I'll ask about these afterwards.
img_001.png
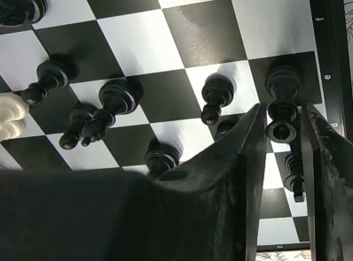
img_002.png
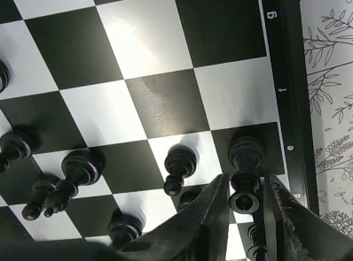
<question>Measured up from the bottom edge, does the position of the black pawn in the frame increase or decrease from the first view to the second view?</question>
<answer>Decrease.</answer>
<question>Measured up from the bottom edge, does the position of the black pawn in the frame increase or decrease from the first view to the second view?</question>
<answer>Decrease.</answer>
